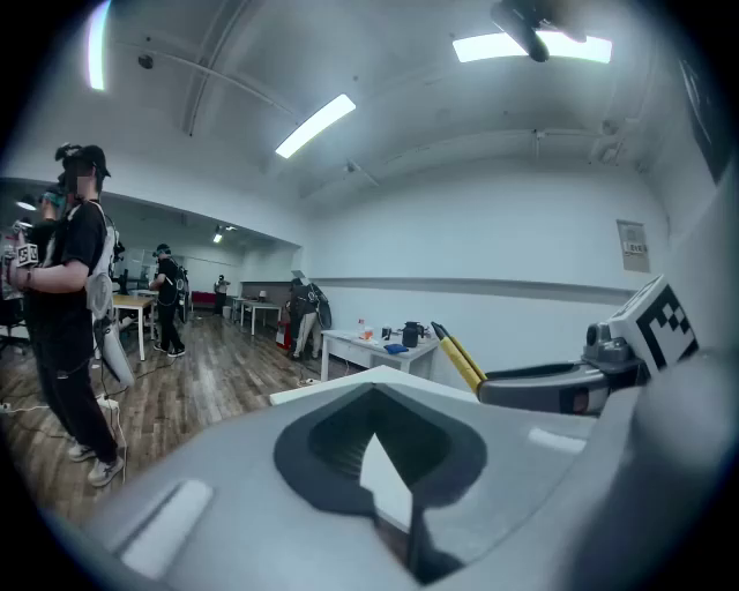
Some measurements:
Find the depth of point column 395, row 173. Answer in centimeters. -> 215.2 cm
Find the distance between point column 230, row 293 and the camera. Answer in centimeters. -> 478.4 cm
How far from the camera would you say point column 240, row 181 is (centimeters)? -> 211.0 cm
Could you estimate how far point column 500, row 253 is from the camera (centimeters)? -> 151.3 cm
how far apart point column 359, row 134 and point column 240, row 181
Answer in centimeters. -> 202.9 cm
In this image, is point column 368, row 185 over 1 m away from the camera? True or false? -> true
